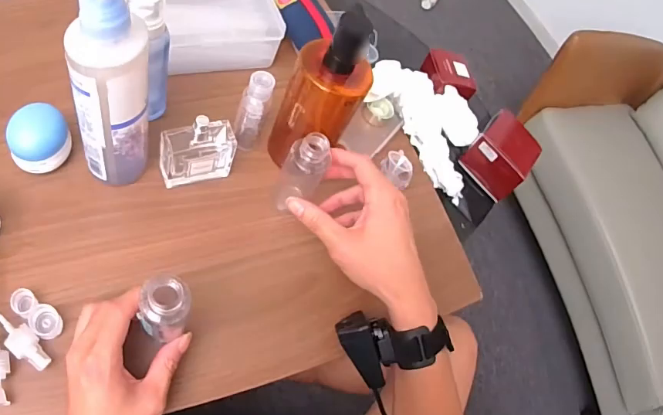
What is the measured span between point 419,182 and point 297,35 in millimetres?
228

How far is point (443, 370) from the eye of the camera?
1.280 feet

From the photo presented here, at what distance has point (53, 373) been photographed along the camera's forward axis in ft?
1.104

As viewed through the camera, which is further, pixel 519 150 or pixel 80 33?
pixel 519 150

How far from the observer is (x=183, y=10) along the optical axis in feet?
1.543

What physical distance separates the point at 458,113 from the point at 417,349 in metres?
0.380

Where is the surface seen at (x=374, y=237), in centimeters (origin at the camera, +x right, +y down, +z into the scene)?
(3.6, 2.5, 39.9)

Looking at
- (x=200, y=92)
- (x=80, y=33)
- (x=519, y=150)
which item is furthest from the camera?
(x=519, y=150)

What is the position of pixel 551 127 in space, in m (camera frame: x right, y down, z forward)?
(0.587, -0.206, 1.148)

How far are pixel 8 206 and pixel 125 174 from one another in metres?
0.126

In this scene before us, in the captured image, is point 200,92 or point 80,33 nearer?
point 80,33

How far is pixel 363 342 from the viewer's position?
1.358ft

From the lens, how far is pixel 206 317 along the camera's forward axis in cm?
40.9

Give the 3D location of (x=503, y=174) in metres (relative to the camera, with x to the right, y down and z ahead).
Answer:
(0.227, -0.043, 0.594)

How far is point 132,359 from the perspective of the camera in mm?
332

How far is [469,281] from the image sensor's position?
0.524 m

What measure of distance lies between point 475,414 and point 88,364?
118.7 cm

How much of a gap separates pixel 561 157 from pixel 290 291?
0.962m

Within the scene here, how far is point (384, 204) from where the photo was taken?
403mm

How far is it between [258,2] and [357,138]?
8.00 inches

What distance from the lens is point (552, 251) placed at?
1.249 metres

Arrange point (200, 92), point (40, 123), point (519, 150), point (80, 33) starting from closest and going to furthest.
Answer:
point (80, 33), point (40, 123), point (200, 92), point (519, 150)
